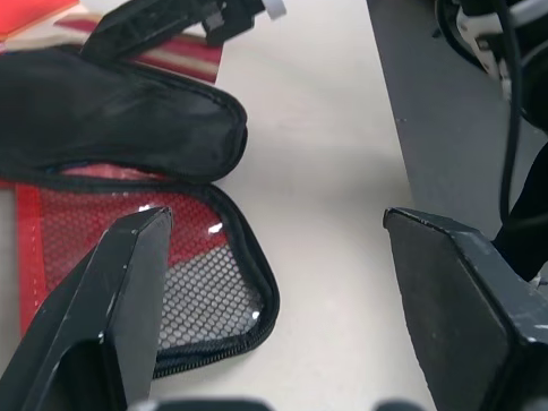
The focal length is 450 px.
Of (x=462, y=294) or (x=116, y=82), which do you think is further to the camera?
(x=116, y=82)

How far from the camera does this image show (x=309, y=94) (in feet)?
1.24

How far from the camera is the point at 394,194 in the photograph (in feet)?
1.03

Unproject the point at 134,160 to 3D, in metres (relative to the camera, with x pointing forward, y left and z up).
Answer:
(0.256, 0.081, 0.026)

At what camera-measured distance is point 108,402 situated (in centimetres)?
6.4

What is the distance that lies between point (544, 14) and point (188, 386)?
262mm

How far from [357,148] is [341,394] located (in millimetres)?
184

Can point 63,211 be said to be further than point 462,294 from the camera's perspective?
Yes

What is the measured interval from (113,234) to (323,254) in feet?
0.65

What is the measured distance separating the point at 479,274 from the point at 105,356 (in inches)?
2.21

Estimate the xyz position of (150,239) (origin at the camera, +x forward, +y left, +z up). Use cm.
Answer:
(8.4, 2.3, -0.6)

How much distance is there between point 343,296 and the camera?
0.25m

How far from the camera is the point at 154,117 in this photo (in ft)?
0.95

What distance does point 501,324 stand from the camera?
65mm

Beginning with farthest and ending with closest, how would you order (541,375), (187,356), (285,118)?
(285,118) → (187,356) → (541,375)

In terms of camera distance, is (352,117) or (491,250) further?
(352,117)

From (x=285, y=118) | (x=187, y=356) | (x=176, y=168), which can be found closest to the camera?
(x=187, y=356)

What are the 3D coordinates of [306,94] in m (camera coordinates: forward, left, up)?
(0.377, -0.027, 0.093)

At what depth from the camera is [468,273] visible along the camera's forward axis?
72 millimetres

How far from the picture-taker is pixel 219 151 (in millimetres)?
282

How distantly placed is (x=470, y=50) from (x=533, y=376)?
0.875 ft

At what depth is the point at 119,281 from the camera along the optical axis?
2.64 inches

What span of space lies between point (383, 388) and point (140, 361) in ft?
0.57
